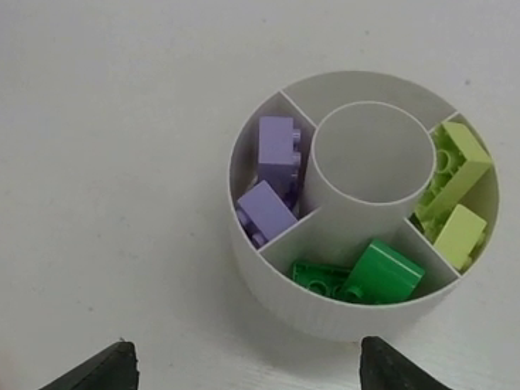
Which direction, left or right, do you sweep the green brick located at (461,236) to get it closer to the gripper, as the camera sees it?
Answer: left
With 12 o'clock as straight ahead, which is closer to the direction of the green brick located at (461,236) for a viewer at the camera looking where it looks: 3 o'clock or 9 o'clock?
Answer: 3 o'clock
If I push the round white divided plastic dish located at (367,146) from its right side, will it move toward the centre or away from the centre of the photo?
Answer: toward the centre
